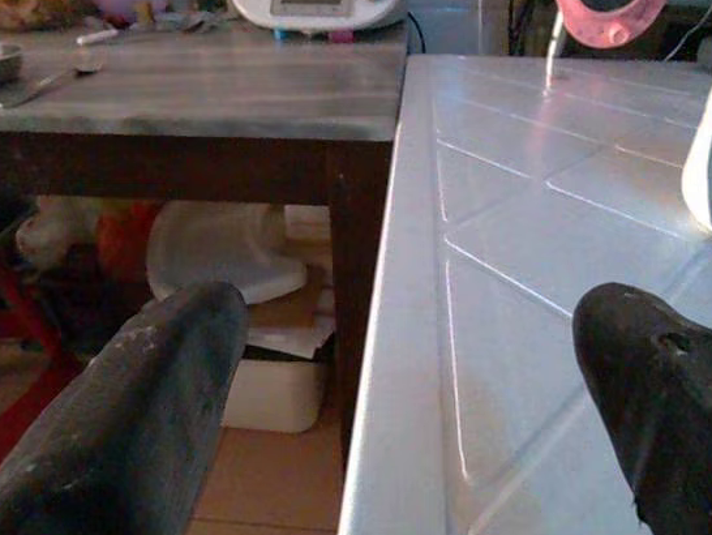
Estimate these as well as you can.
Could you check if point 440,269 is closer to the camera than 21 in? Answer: yep
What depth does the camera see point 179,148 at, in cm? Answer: about 48.7 cm
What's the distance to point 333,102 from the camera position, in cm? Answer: about 50.2 cm
